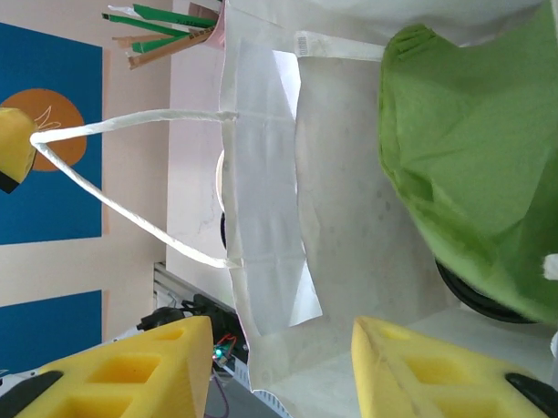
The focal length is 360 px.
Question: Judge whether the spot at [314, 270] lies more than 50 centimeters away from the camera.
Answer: No.

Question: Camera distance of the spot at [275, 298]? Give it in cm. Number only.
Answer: 18.6

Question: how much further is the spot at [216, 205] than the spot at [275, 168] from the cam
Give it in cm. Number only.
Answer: 47.6

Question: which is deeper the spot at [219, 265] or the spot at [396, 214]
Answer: spot at [396, 214]

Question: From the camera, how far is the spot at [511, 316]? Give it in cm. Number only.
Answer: 21.3

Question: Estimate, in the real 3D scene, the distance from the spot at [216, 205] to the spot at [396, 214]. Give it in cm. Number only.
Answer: 45.8

